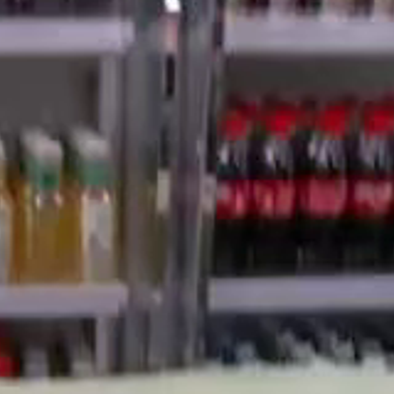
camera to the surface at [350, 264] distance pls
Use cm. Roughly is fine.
Approx. 127 cm
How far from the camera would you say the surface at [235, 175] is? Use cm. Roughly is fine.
Approx. 119 cm
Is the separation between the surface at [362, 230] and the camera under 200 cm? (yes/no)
Yes
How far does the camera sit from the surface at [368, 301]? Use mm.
Approx. 1241 mm
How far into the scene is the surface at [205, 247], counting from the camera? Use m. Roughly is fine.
Approx. 1.07 m
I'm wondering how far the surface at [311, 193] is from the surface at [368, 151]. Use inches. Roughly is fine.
Approx. 4 in
